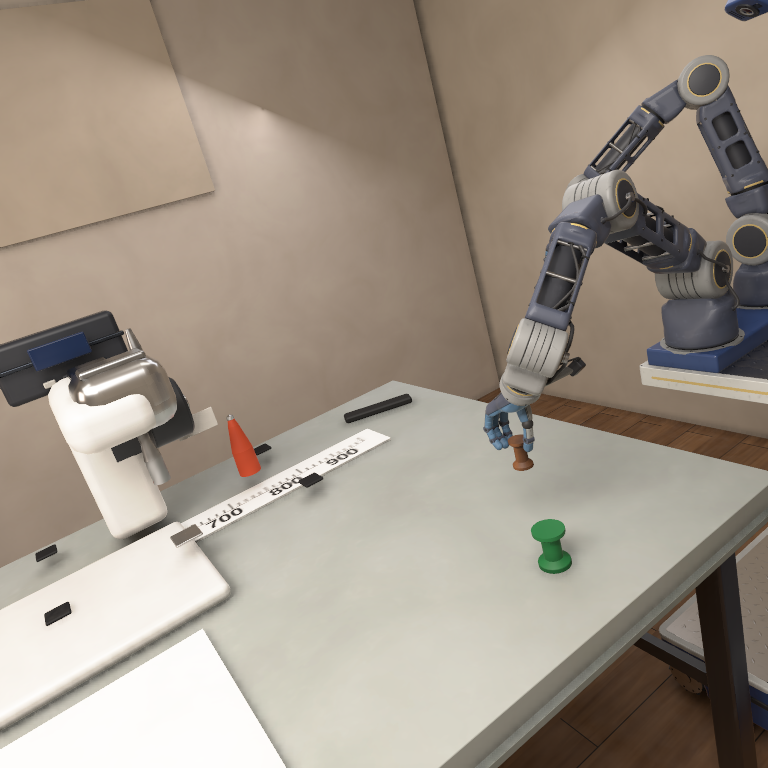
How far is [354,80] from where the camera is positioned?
10.152 ft

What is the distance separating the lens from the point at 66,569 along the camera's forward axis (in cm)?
152.2

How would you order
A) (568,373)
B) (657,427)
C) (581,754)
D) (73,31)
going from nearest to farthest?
(568,373)
(581,754)
(73,31)
(657,427)

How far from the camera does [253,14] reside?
9.166ft

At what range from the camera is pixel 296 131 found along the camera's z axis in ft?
9.75

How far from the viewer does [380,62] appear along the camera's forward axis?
3156 millimetres

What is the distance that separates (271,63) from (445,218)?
120.5 cm

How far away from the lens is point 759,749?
55.53 inches

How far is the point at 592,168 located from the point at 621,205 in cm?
52.2

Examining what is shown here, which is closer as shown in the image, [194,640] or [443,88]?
[194,640]

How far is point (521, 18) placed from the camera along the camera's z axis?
8.992 feet

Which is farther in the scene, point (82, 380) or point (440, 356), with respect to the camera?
point (440, 356)

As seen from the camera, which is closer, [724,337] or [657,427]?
[724,337]

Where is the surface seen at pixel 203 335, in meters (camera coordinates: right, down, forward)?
(-0.836, -0.225, 2.870)

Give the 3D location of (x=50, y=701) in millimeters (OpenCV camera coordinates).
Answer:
(-575, 547, 1068)

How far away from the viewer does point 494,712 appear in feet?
2.67

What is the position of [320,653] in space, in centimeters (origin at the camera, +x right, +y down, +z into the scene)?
(-10.3, 43.7, 100.4)

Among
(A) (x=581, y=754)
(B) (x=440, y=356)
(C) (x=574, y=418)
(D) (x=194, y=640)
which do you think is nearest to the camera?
(D) (x=194, y=640)

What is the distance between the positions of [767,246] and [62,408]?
1509 mm

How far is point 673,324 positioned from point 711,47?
145.4 cm

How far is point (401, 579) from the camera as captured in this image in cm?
112.8

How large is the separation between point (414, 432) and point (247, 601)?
27.50 inches

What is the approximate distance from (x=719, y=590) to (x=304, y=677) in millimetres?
800
